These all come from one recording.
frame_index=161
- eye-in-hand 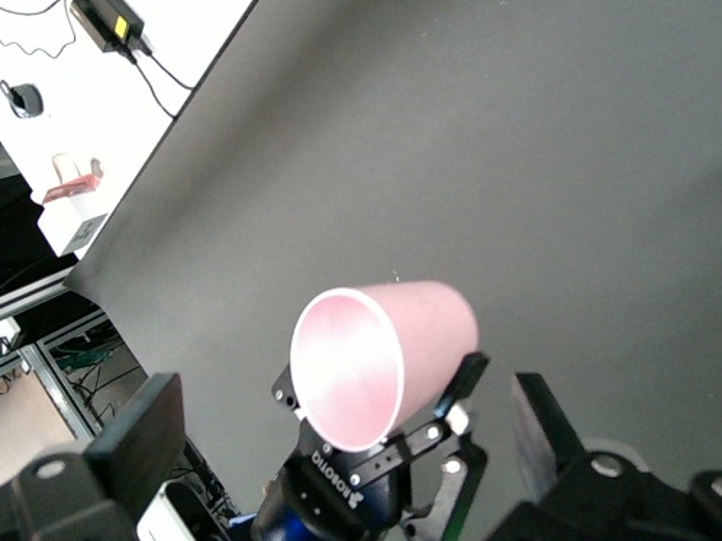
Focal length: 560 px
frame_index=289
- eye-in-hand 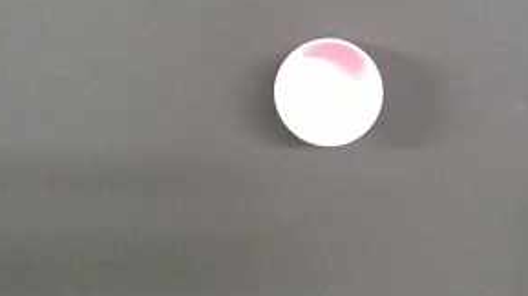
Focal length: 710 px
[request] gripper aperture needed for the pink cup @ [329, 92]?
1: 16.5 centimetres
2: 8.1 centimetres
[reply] 2
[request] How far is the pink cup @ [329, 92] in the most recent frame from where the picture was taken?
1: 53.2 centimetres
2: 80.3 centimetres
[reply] 1
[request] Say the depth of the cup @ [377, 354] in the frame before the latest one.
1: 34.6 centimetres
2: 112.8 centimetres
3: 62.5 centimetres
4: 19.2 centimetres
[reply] 1
